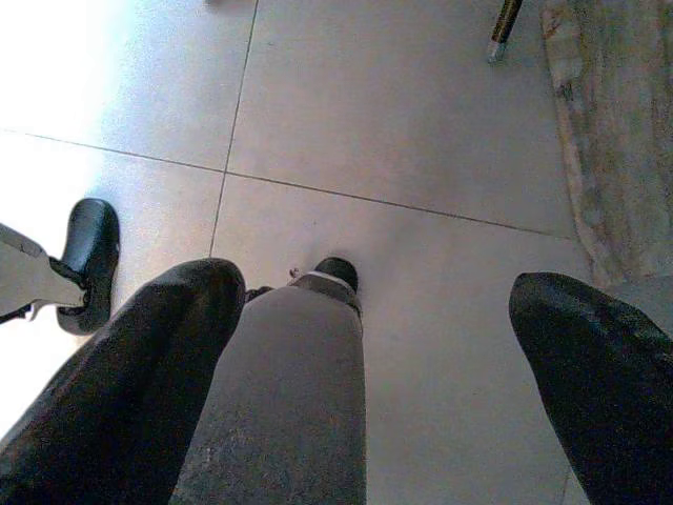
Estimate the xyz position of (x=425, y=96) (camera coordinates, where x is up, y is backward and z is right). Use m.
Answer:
(0.204, -0.575, 0.120)

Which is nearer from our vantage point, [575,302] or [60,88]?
[575,302]

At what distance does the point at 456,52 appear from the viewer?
570 mm

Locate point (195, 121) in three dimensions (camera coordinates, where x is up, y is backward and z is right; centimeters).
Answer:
(17.2, -58.2, -19.4)

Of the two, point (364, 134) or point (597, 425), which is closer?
point (597, 425)

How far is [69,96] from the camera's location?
0.580 metres

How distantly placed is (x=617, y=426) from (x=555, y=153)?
0.594 m

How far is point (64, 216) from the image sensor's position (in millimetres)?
592

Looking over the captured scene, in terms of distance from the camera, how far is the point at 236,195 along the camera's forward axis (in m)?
0.586

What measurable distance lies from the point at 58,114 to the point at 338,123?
0.385 meters

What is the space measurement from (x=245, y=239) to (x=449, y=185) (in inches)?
11.37

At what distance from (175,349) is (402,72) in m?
0.576

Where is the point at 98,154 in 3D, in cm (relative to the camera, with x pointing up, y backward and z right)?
(12.9, -58.6, -32.9)

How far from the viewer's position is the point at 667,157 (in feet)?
1.888

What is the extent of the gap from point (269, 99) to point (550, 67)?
0.382 m

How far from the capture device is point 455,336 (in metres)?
0.582

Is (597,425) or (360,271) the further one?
(360,271)

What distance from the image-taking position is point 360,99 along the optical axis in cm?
57.7

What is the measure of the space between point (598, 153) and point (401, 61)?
29.6 centimetres

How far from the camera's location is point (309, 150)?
1.908ft

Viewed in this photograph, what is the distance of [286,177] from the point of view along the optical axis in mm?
584
